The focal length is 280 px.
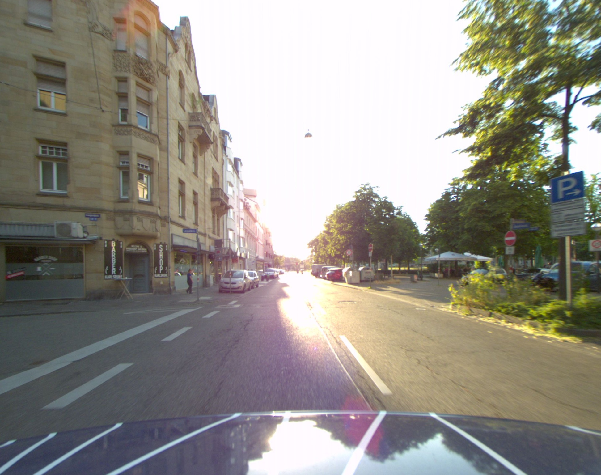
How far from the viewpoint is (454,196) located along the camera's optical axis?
35.0 meters

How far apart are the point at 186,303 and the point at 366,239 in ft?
69.8

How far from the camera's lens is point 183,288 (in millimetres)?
18568

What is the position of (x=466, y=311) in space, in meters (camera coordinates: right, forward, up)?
(5.36, 9.15, -2.44)

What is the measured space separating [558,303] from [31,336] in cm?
1422

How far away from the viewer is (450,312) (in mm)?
9783

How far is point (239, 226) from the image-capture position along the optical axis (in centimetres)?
3951

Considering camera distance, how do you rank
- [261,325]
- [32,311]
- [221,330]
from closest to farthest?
[221,330] → [261,325] → [32,311]

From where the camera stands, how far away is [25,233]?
485 inches

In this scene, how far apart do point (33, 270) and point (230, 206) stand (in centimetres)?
2254

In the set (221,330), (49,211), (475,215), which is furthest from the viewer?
(475,215)

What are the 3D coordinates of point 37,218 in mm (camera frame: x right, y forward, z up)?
(-12172, 12690, 883)

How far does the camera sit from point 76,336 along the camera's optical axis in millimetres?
7000

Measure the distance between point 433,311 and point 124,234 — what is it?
14.8m

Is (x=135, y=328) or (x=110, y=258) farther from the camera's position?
(x=110, y=258)

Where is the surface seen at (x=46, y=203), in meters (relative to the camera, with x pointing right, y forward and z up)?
(-11.87, 12.88, 1.55)

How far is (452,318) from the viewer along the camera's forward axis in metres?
8.94

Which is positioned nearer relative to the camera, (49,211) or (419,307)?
(419,307)

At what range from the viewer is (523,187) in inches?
1028

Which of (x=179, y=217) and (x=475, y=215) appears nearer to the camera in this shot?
(x=179, y=217)

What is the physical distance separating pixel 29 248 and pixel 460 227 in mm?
34705

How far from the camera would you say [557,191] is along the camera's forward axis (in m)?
6.85

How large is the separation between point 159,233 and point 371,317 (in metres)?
12.7
